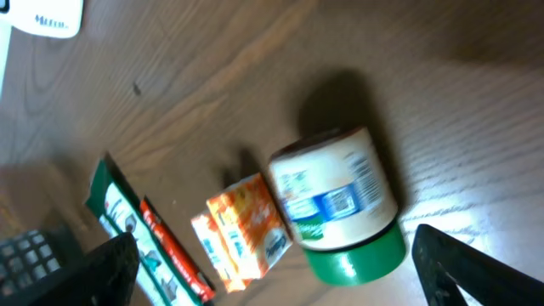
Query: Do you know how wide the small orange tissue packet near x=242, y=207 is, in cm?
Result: 5.3
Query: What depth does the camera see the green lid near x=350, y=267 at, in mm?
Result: 159
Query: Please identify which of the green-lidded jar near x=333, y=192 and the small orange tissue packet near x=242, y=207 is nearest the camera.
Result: green-lidded jar
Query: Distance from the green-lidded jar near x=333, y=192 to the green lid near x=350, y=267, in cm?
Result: 4.6
